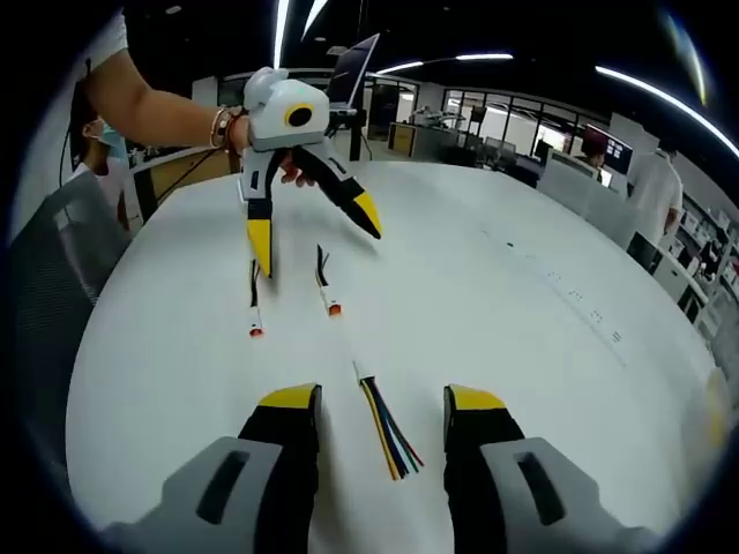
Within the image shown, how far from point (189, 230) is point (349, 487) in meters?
0.373

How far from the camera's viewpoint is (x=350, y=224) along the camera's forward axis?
1.041 ft

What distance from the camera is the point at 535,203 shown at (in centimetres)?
58.9

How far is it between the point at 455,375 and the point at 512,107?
6449mm

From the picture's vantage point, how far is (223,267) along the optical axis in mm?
223

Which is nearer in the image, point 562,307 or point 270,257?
point 270,257

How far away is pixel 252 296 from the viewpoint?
7.65 inches

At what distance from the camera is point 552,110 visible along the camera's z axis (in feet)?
10.842

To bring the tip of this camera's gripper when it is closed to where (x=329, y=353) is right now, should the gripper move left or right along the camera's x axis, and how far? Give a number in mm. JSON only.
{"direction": "left", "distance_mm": 46}

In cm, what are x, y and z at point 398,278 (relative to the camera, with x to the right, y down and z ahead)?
(2.0, -0.1, 23.8)

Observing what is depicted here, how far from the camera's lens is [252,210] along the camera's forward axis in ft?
0.614

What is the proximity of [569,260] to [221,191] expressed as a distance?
2.257 feet

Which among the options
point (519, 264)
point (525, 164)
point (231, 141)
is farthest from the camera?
point (525, 164)

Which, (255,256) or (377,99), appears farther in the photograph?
(377,99)

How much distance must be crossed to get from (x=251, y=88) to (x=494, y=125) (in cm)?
635.5

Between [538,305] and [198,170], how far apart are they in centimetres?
177.0

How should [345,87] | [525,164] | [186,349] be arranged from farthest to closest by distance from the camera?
[525,164] → [345,87] → [186,349]

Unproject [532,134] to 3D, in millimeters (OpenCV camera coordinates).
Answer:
(3452, -3263, 3926)

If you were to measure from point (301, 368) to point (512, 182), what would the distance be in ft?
3.019

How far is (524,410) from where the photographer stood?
13.4 centimetres

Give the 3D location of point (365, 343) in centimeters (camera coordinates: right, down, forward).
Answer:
(-1.0, 4.6, 17.4)

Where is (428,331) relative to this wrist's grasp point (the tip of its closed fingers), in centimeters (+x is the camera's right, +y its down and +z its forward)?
(2.9, -1.4, 6.1)

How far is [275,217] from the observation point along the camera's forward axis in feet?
1.046

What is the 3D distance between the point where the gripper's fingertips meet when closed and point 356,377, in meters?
0.036

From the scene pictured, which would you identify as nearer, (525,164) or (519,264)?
(519,264)

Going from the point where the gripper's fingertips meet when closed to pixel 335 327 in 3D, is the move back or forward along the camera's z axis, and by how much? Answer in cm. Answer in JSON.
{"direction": "forward", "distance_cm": 5.5}

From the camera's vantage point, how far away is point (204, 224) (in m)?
0.295
